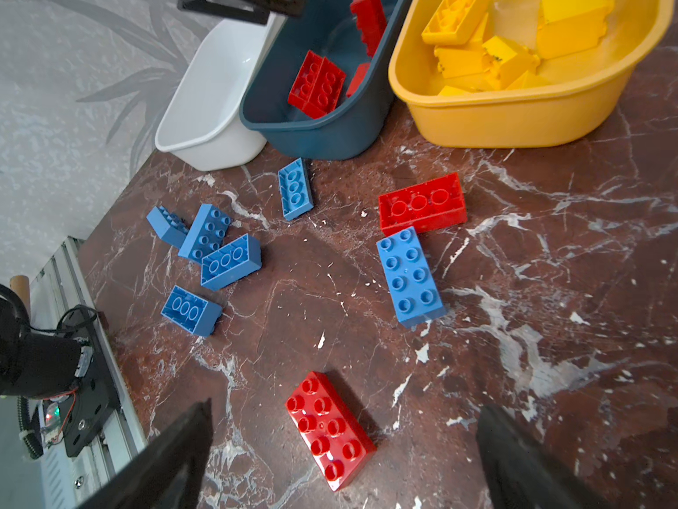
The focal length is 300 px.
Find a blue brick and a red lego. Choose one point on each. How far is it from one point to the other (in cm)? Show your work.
Blue brick: at (414, 293), depth ≈ 20.9 cm
Red lego: at (340, 445), depth ≈ 19.3 cm
Offset in the image plane ≈ 10.4 cm
Depth offset = 20.9 - 19.3 = 1.6 cm
Distance = sqrt(offset in the image plane^2 + depth offset^2) = sqrt(10.4^2 + 1.6^2) = 10.5 cm
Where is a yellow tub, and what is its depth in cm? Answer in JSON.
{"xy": [546, 116], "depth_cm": 19.1}
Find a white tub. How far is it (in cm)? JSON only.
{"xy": [244, 39], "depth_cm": 48.2}
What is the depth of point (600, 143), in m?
0.211
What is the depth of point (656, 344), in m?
0.159
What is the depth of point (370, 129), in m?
0.287
